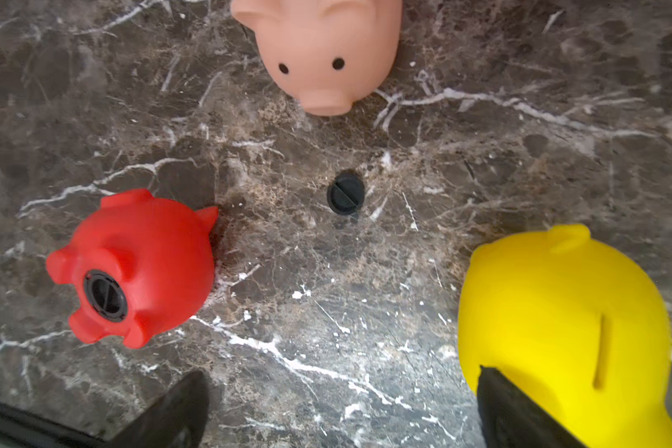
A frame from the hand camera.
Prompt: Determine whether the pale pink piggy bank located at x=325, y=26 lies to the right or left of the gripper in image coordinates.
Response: left

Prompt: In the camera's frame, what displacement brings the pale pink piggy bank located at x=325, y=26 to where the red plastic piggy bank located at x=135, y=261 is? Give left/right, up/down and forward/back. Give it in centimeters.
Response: left by 14.8, down by 12.9, forward by 5.7

